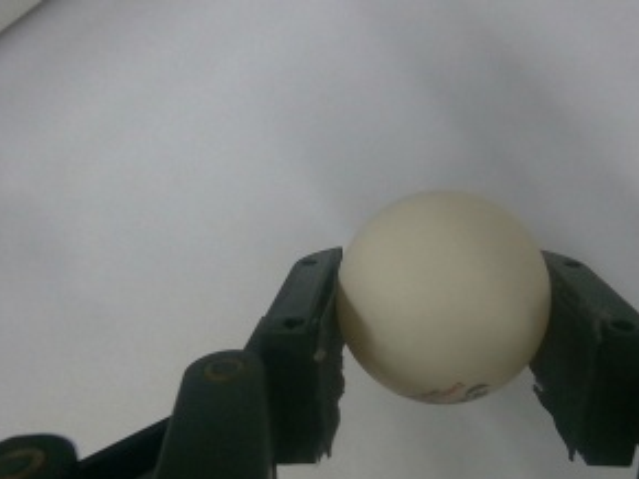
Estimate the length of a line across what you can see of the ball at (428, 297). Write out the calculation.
Actual size ~ 3.8 cm
Edge pixels: (339, 297), (547, 297)
Apparent size = 547 - 339 = 208 px
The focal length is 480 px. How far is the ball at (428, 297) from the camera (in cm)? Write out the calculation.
Depth = focal length * actual size / apparent size = 480 * 3.8 / 208 = 8.8 cm
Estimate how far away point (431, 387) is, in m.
0.083
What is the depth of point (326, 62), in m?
0.187
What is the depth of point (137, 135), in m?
0.187
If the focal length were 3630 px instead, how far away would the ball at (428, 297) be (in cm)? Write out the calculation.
Depth = focal length * actual size / apparent size = 3630 * 3.8 / 208 = 66.3 cm
